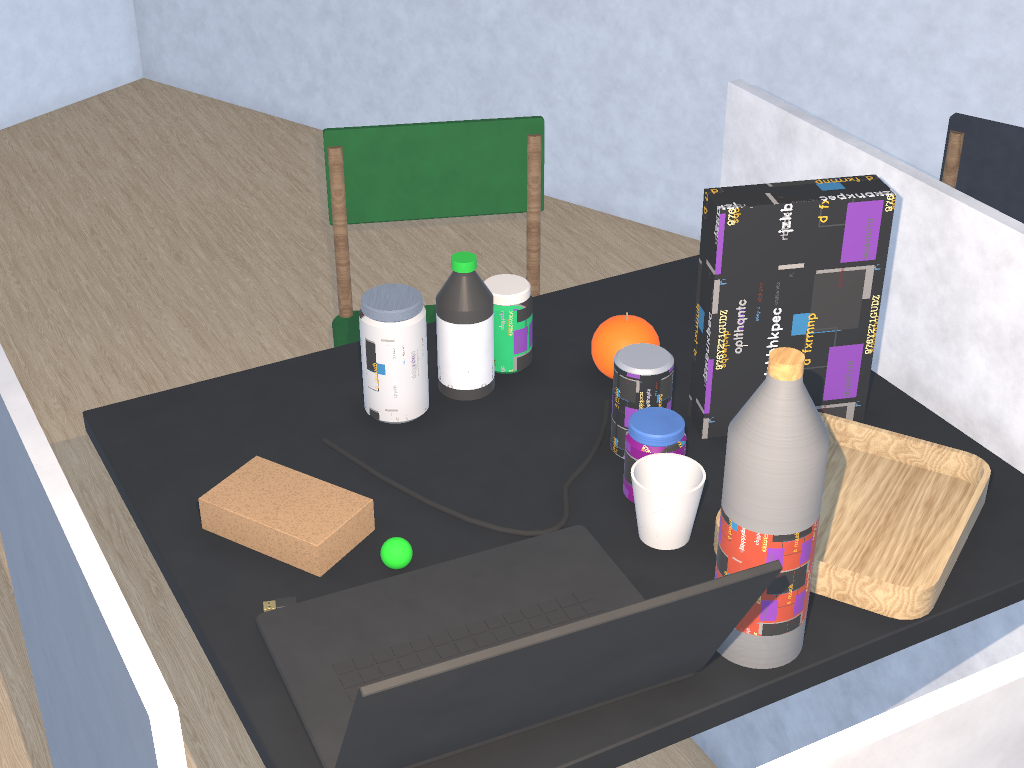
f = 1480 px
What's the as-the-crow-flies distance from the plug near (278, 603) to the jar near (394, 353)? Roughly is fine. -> 1 foot
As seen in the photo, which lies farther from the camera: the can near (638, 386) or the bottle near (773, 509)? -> the can
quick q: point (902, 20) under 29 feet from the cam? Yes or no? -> yes
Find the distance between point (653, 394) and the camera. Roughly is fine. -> 5 feet
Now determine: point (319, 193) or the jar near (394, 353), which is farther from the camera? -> point (319, 193)
